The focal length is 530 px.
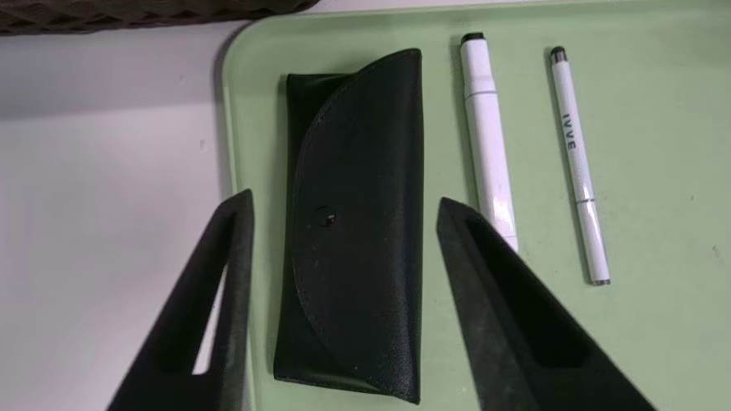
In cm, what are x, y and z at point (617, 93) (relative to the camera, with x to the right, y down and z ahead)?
(14.7, -6.5, 33.3)

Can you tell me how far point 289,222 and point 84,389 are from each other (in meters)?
0.135

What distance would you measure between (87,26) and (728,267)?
385mm

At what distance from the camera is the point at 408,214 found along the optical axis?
256mm

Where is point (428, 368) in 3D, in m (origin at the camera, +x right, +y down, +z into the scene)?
(0.033, 0.087, 0.284)

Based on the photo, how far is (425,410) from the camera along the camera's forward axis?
280mm

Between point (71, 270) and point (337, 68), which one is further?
point (337, 68)

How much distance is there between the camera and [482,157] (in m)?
0.300

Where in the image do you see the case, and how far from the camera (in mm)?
[355, 225], 252 mm

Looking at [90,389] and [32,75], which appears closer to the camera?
[90,389]

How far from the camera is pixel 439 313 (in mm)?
290

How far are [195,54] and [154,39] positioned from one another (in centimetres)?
2.5

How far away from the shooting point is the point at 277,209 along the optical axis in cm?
28.3

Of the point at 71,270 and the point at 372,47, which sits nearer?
the point at 71,270

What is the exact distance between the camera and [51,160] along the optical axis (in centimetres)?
26.8

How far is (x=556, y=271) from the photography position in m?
0.307

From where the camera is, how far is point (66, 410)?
0.248 m

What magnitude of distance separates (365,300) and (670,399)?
18.7 centimetres
